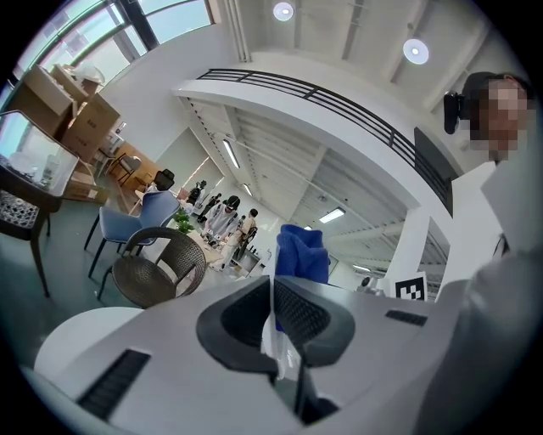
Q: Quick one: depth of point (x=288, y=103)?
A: 4.4 feet
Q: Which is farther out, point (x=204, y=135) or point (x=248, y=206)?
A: point (x=248, y=206)
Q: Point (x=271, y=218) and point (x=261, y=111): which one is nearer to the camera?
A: point (x=261, y=111)
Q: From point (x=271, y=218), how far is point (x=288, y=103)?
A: 15.3 feet
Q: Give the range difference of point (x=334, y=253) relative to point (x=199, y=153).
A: 2.9 feet
